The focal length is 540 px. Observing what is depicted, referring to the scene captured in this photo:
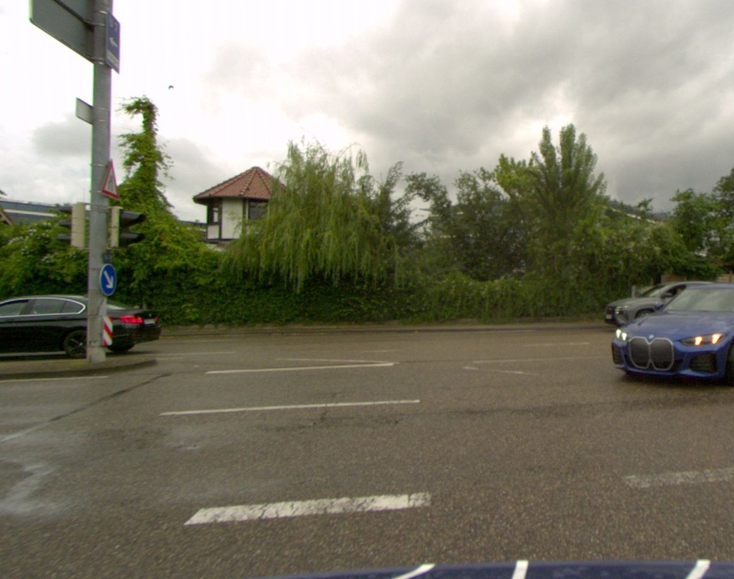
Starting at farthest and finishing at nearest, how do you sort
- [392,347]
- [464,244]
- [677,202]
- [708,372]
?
[464,244], [677,202], [392,347], [708,372]

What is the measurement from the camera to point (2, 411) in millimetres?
8973

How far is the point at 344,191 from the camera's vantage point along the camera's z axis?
22.8 metres

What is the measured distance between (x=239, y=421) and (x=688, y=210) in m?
20.0

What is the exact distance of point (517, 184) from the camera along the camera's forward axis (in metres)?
22.3

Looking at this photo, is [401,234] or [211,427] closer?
[211,427]

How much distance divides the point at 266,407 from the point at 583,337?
9.67 m

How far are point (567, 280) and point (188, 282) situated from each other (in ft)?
48.6

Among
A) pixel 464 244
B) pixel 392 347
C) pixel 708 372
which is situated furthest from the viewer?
pixel 464 244

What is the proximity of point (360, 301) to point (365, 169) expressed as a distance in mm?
5515

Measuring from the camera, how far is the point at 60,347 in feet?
46.8

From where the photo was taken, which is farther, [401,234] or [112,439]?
[401,234]

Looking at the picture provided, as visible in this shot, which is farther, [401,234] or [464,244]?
[464,244]

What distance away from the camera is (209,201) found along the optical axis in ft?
100

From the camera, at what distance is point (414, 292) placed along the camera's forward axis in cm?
2242

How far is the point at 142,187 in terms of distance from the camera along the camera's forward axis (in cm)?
2366

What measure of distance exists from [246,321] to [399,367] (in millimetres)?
14332

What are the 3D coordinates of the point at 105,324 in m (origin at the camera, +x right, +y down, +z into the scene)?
(-4.59, 0.65, 11.97)

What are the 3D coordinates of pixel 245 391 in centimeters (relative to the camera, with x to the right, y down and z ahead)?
(-170, 159, 922)

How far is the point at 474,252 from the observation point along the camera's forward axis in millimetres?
24775

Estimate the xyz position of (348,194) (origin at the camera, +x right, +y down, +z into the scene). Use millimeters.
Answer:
(-436, -3798, 22493)

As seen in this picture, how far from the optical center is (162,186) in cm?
2404

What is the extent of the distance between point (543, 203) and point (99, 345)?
18372mm
